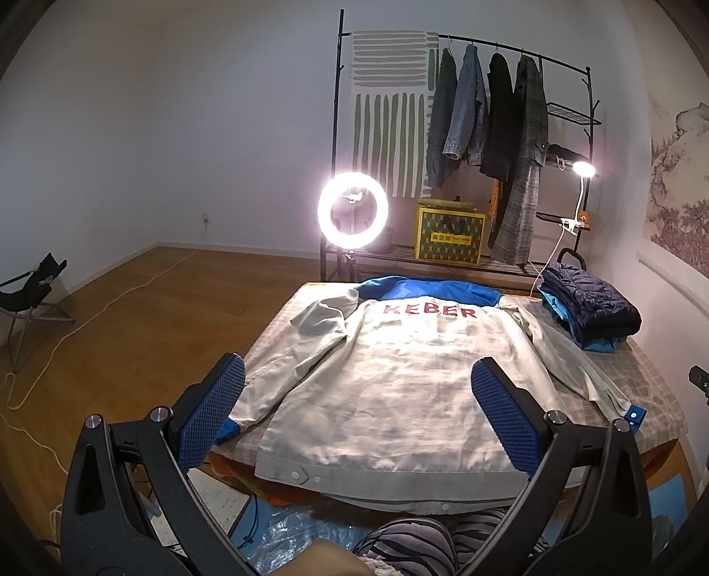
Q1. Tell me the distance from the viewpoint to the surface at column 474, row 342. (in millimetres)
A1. Roughly 600 mm from the viewpoint.

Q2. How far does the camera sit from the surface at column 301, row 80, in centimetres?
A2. Looks like 135.1 cm.

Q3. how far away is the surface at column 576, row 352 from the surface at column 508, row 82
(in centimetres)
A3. Around 114.7 cm.

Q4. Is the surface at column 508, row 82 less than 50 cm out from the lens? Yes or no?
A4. no

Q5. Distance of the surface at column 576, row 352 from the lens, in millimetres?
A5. Close to 493 mm.

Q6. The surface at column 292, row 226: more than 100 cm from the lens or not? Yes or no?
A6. yes

